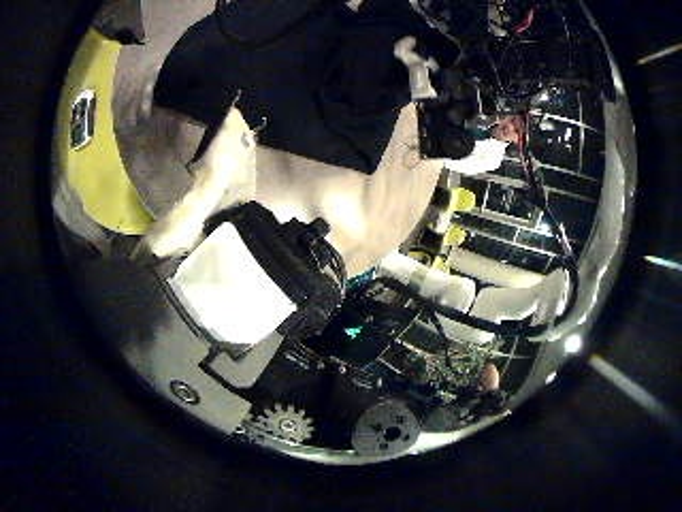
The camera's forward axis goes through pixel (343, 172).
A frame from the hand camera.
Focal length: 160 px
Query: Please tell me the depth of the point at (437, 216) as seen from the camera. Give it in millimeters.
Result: Approximately 3404 millimeters.
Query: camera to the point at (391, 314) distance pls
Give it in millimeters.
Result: Approximately 377 millimeters.
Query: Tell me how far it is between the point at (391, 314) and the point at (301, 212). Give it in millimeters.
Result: Approximately 466 millimeters.
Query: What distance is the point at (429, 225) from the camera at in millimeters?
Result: Approximately 3055 millimeters.
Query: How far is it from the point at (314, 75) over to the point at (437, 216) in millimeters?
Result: Approximately 4112 millimeters.
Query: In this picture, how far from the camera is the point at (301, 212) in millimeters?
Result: Approximately 202 millimeters.
